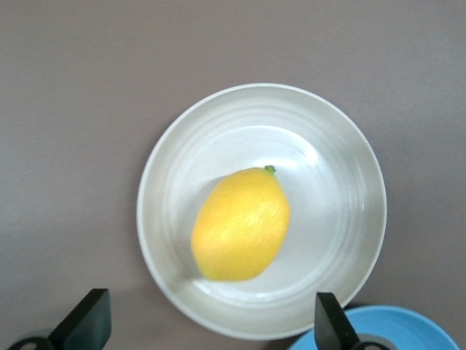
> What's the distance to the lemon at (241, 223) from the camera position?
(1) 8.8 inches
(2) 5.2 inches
1
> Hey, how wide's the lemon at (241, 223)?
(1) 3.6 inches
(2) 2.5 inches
2
